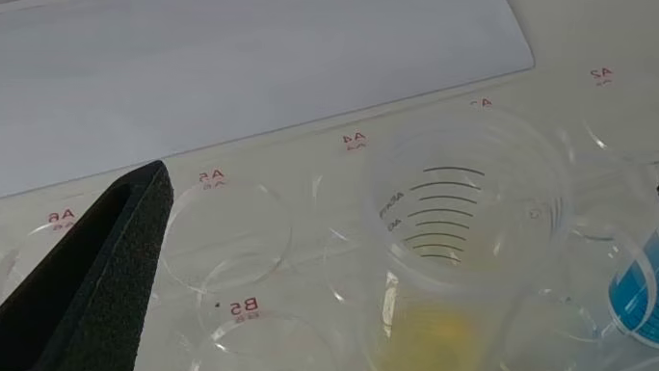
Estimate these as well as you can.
Question: Need to know the nearer one: the white sheet at x=144, y=69 or the spot at x=343, y=355.
Answer: Pretty sure it's the spot at x=343, y=355.

Question: Of the spot at x=44, y=364 and the spot at x=13, y=193, which is a longer way from the camera?
Answer: My answer is the spot at x=13, y=193.

Question: Which one's further back, the spot at x=211, y=336 or the spot at x=216, y=54?
Answer: The spot at x=216, y=54 is deeper.

